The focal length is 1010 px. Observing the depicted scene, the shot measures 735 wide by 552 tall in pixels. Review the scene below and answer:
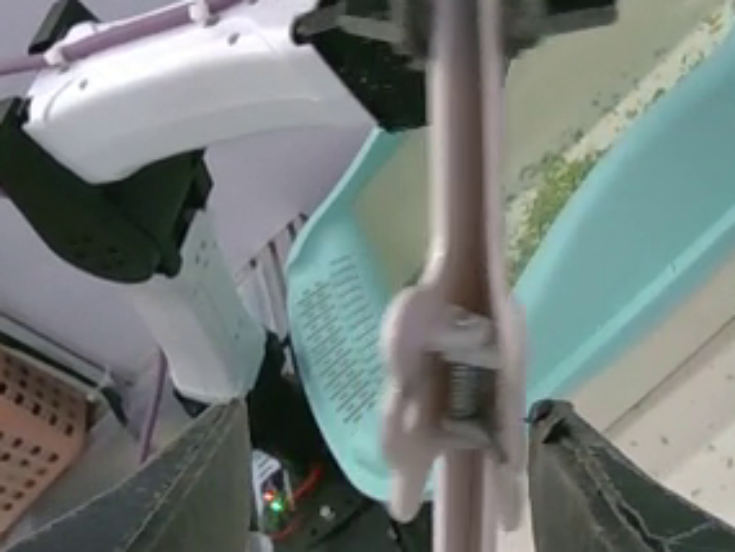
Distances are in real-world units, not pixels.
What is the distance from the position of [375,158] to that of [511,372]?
0.65 metres

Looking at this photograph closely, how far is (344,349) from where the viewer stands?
2.388 ft

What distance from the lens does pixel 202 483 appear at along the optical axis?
0.11 metres

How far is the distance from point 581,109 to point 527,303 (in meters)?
0.32

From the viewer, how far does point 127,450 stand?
3.588 ft

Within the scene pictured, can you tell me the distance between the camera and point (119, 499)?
104mm

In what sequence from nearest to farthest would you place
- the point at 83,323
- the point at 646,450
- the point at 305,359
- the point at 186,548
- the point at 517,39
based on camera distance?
the point at 186,548 < the point at 517,39 < the point at 646,450 < the point at 305,359 < the point at 83,323

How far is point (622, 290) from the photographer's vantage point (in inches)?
22.18

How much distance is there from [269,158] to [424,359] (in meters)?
0.90

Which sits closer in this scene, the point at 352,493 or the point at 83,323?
the point at 352,493

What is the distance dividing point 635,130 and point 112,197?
0.28 meters

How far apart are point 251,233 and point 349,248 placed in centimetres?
32.1

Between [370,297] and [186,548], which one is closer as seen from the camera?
[186,548]

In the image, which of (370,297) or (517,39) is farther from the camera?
(370,297)

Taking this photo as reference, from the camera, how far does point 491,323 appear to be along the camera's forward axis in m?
0.17

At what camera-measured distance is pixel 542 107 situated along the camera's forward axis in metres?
0.84

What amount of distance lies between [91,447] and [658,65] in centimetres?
74.5

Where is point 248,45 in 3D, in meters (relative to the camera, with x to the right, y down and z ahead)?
(-0.045, -0.088, 0.392)

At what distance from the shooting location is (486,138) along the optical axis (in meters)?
0.16

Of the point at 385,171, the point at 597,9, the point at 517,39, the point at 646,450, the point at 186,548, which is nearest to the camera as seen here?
the point at 186,548

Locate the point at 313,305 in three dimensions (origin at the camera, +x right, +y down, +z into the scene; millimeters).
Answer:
(-42, 23, 787)

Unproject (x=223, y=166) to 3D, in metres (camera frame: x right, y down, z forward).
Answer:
(-0.148, -0.112, 1.047)

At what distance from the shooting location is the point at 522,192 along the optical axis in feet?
2.76
